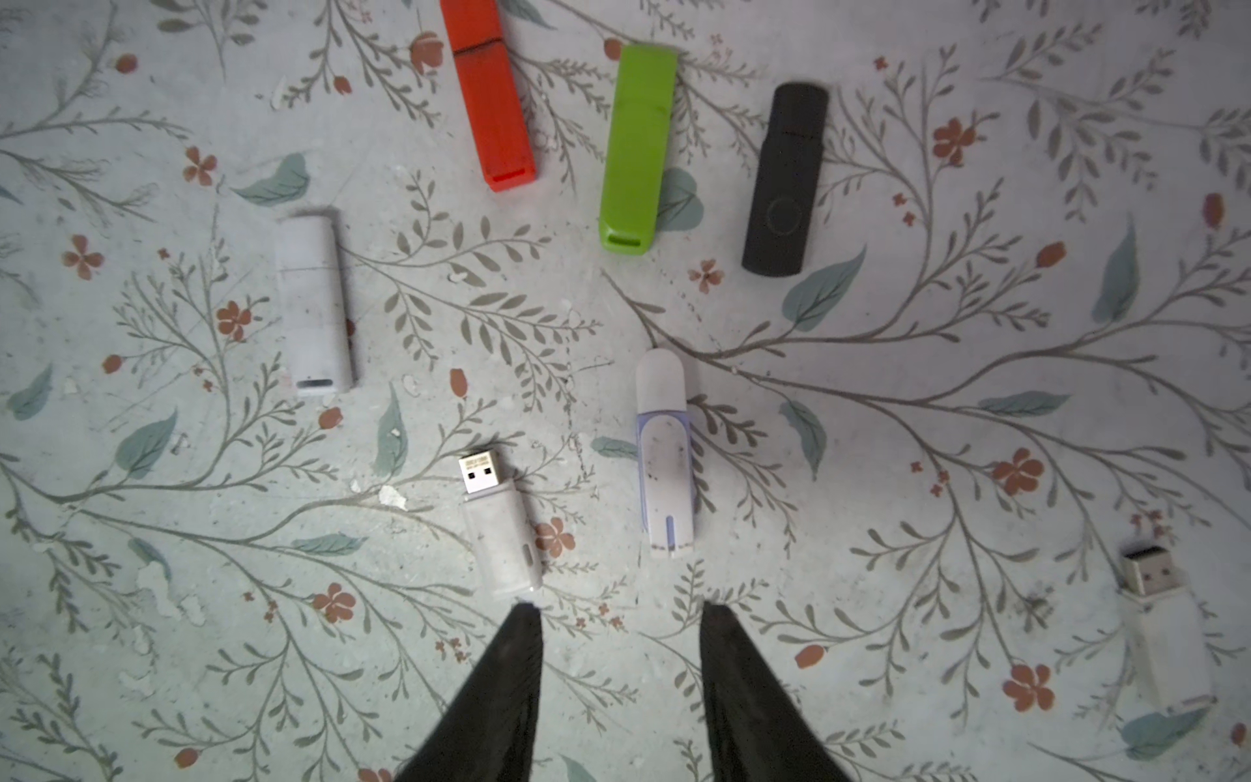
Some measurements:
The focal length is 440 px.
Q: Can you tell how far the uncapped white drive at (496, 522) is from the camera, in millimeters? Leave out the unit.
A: 153
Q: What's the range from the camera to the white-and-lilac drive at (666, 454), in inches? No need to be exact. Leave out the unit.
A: 6
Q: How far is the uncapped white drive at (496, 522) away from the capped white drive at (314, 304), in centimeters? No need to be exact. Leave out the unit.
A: 10
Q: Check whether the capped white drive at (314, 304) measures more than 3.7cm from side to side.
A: No
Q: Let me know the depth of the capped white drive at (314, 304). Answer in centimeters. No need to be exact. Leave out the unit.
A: 15
